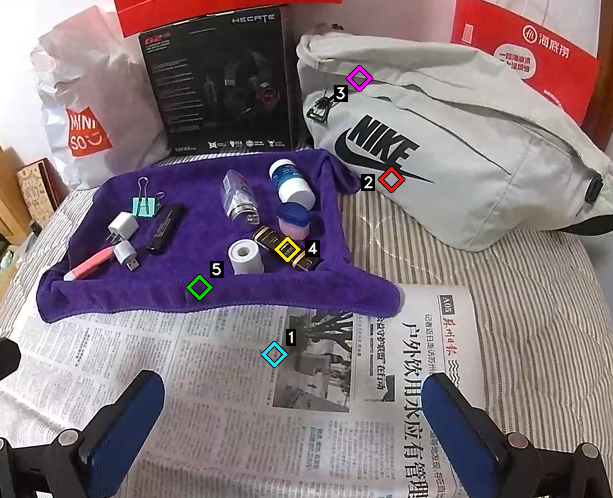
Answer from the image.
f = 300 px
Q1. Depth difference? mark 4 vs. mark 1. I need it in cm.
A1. 6 cm

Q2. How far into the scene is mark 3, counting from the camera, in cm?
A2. 33 cm

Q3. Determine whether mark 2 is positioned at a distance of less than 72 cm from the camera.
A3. Yes

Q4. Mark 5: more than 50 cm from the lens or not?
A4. No

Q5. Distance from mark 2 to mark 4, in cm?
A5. 14 cm

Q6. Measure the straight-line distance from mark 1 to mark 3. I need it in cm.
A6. 33 cm

